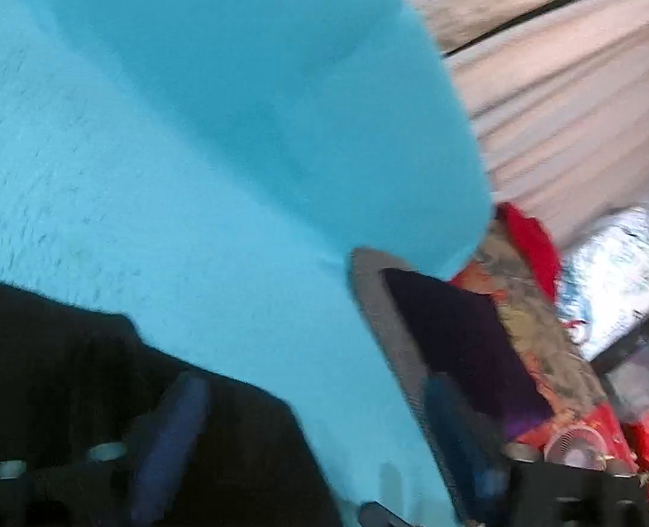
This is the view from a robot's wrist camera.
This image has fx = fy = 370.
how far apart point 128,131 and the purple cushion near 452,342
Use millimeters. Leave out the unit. 688
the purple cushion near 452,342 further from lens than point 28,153 yes
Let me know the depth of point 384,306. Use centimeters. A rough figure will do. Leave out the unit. 76
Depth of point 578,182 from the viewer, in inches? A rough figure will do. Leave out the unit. 54
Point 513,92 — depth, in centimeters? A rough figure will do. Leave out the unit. 93
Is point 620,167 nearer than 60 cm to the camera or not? no
